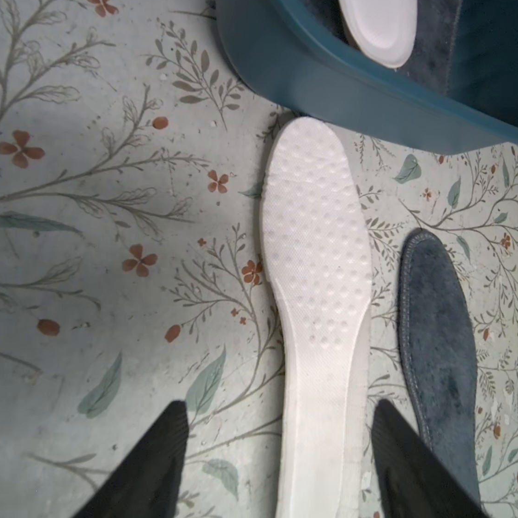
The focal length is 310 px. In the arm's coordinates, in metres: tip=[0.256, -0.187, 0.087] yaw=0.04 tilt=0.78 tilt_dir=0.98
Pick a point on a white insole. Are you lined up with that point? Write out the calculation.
White insole: at (319, 275)
Where the gripper would land if it went straight down: (208, 367)
Offset right in the picture ≈ 0.064 m
Offset up in the picture ≈ 0.042 m
Picture right, in the arm's axes = (cos(yaw), sin(yaw)) = (cos(0.04), sin(0.04)) = (0.999, 0.040)
Picture up, in the arm's axes = (-sin(yaw), cos(yaw)) = (-0.040, 0.999)
Move = offset right × picture right + offset up × picture up = 0.064 × (0.999, 0.040) + 0.042 × (-0.040, 0.999) = (0.062, 0.045) m
Goal = tip + move = (0.256, -0.187) + (0.062, 0.045) = (0.318, -0.142) m
Length of the move = √(0.062² + 0.045²) = 0.077 m
Lined up (within 0.02 m)? 0.077 ≥ 0.02, so no
